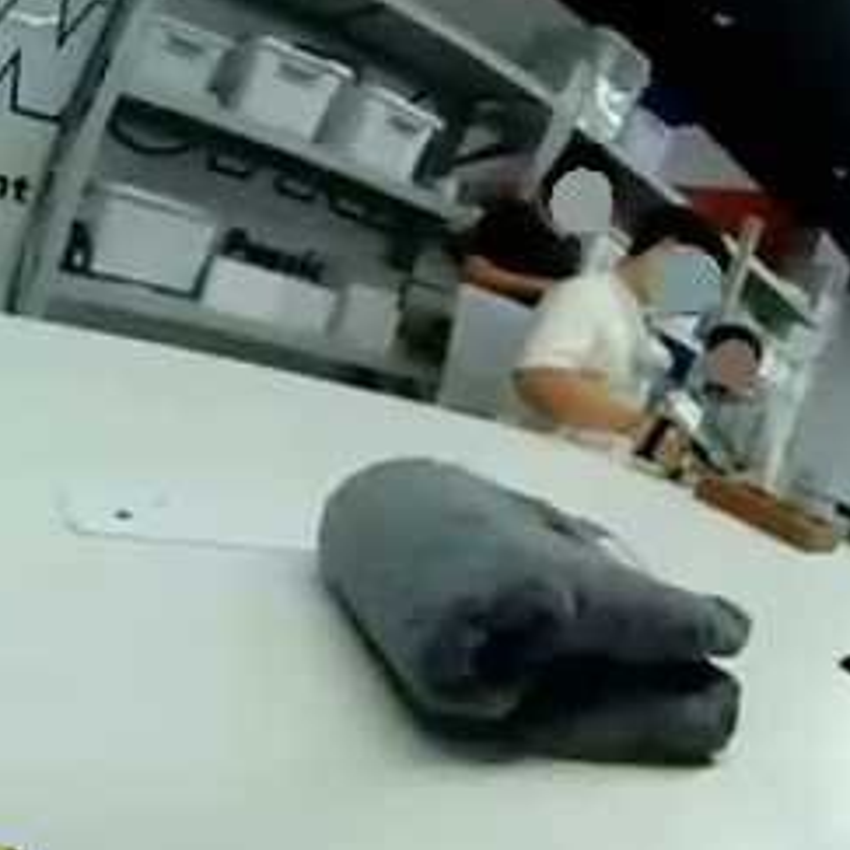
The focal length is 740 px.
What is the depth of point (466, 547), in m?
0.278
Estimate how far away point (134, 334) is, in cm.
232.2
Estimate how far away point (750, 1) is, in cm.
237.8
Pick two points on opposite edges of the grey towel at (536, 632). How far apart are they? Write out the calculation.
Real size ~ 20.7 cm
Opposite edges: (321, 546), (736, 713)
Size in pixels = sqrt((736 - 321)**2 + (713 - 546)**2) = 447 px
